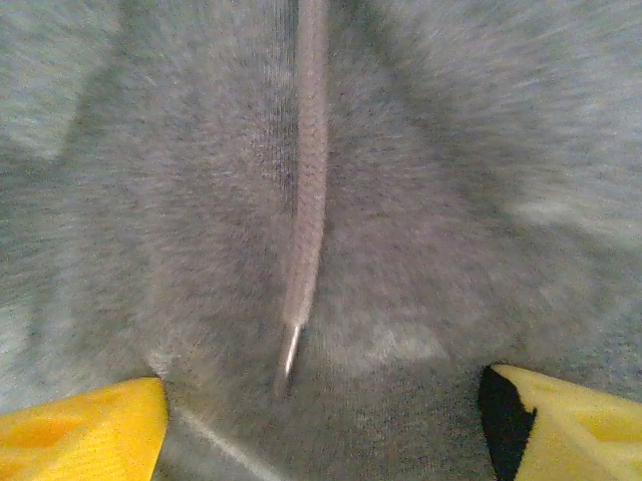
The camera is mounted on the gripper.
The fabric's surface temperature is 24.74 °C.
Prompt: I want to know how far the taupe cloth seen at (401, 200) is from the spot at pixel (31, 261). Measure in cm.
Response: 9.0 cm

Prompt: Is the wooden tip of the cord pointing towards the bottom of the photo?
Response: The tip looks metallic, not wooden.

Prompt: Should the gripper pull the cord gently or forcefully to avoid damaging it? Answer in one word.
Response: Gently

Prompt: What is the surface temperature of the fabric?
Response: 24.74 °C

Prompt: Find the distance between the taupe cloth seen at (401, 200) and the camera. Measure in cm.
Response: 8.8 cm

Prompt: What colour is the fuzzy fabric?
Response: The fuzzy fabric is grey.

